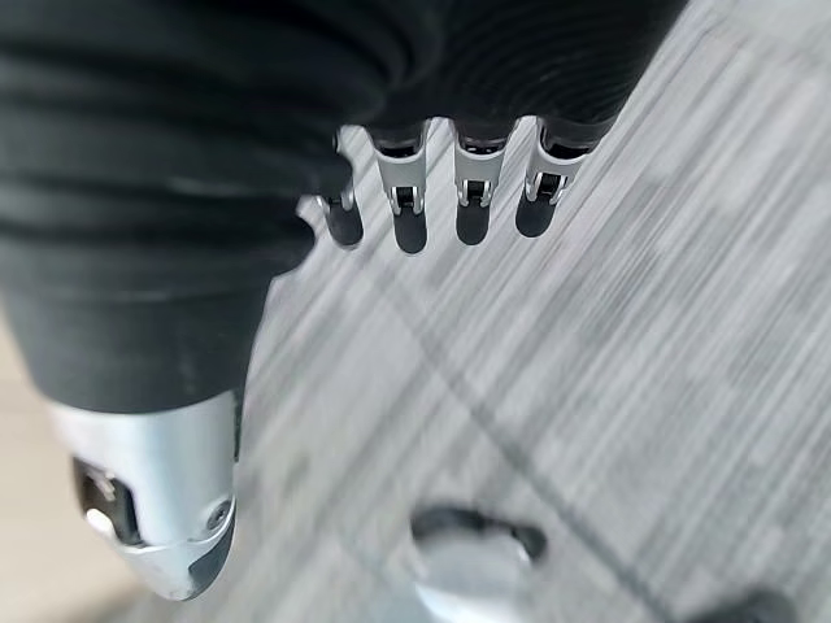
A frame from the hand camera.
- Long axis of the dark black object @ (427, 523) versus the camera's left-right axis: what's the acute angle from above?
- About 4 degrees
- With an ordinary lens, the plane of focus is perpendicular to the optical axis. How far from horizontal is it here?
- About 16 degrees
